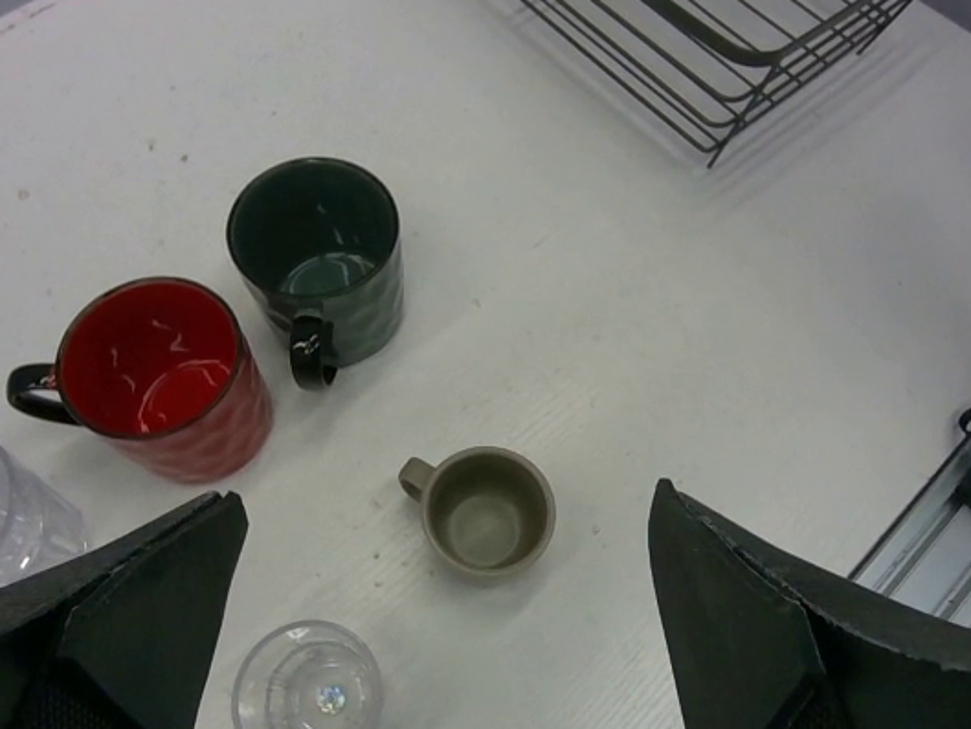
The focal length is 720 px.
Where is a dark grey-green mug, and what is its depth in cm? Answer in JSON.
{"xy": [312, 232], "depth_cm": 41.6}
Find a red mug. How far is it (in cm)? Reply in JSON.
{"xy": [155, 370], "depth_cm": 40.6}
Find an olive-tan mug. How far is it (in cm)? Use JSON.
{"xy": [489, 507], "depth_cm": 40.0}
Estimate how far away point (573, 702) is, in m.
0.371
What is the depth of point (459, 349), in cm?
44.3
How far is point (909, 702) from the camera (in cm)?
7.0
